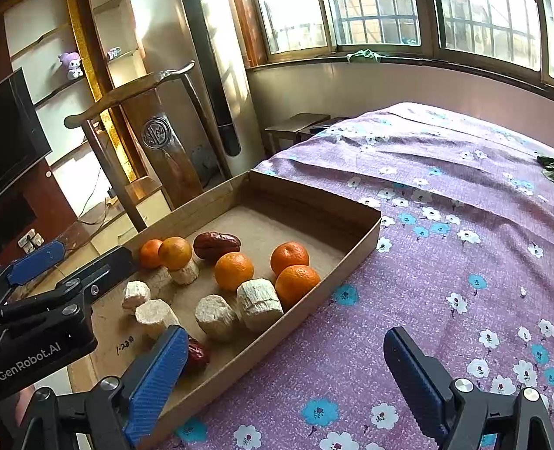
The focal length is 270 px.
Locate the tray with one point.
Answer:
(333, 258)

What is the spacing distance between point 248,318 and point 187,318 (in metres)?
0.072

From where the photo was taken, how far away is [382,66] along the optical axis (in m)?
1.170

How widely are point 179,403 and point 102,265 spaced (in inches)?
3.63

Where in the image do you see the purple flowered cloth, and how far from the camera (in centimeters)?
(486, 258), 21.0 centimeters

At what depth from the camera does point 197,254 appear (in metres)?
0.267

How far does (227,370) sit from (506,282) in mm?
254

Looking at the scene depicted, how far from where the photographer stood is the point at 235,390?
168mm

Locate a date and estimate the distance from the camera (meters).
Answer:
[198,354], 0.172 meters

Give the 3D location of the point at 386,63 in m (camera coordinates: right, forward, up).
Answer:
(0.558, 1.136, 0.870)

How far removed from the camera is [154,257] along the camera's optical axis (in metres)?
0.275

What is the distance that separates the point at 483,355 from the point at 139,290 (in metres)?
0.302

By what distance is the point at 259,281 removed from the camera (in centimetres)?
19.9

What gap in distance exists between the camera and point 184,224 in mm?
325

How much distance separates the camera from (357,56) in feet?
3.977

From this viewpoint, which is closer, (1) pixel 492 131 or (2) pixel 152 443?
(2) pixel 152 443

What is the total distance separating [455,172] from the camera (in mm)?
335

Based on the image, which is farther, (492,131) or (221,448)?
(492,131)

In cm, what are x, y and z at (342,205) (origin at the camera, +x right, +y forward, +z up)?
(6.8, 27.1, 2.1)

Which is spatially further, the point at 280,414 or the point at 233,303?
the point at 233,303
